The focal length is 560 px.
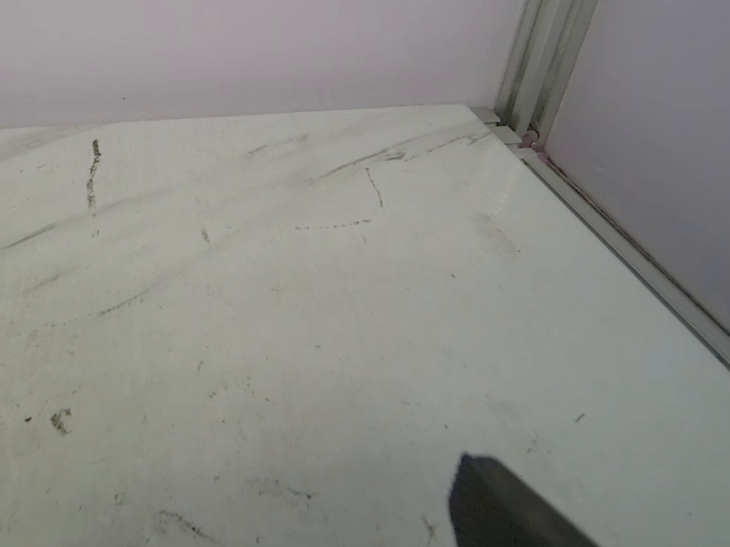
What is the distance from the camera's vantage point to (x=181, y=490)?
20.5cm

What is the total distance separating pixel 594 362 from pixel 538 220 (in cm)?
9.3

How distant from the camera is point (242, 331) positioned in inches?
10.25

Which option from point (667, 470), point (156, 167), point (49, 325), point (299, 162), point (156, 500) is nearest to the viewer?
point (156, 500)

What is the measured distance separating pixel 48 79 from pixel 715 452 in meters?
0.40

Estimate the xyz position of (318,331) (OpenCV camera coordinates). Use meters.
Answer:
(-0.023, 0.024, 0.271)

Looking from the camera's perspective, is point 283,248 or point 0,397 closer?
point 0,397

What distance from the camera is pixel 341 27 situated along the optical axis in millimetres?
410

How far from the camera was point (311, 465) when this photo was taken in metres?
0.23

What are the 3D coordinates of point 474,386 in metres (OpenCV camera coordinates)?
(0.040, 0.041, 0.270)

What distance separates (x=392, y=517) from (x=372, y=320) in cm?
8.4

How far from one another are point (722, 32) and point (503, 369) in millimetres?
227

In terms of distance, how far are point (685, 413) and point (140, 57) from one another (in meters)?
0.34

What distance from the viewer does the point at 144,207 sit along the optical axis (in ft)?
0.99

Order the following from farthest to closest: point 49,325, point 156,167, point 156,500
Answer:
point 156,167, point 49,325, point 156,500

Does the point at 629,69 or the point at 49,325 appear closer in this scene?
the point at 49,325

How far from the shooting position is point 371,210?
34.2cm

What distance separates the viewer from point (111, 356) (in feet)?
0.77

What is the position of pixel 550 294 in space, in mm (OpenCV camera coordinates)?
(83, 6, 320)

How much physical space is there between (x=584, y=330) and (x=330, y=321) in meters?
0.12

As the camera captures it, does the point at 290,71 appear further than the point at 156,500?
Yes

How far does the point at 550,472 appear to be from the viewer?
0.25m

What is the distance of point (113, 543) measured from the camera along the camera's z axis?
0.613 feet
